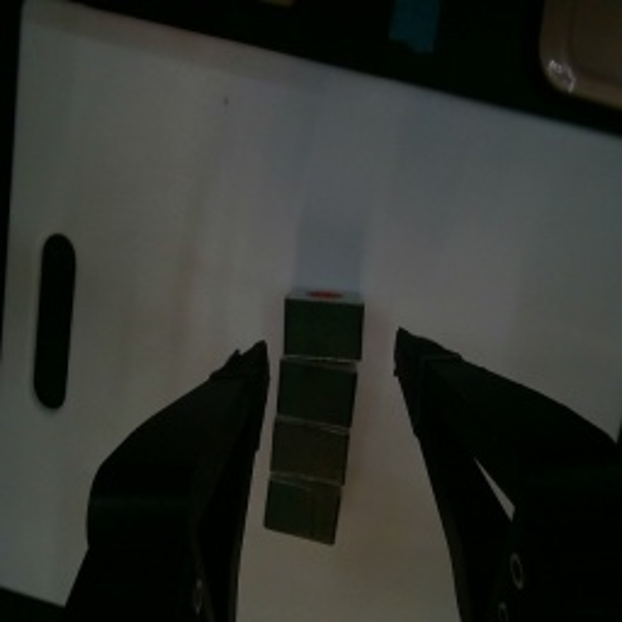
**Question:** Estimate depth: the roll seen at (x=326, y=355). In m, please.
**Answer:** 0.164 meters or so.

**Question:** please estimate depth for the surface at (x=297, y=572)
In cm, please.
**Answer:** Approximately 22.4 centimeters.

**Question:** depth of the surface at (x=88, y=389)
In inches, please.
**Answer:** The depth is 8.9 inches.

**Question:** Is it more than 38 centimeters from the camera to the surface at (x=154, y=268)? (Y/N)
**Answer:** N

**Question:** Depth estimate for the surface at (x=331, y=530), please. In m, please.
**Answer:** 0.181 meters, roughly.

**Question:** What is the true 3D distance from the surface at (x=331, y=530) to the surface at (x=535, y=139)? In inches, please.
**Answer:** The distance is about 7.1 inches.

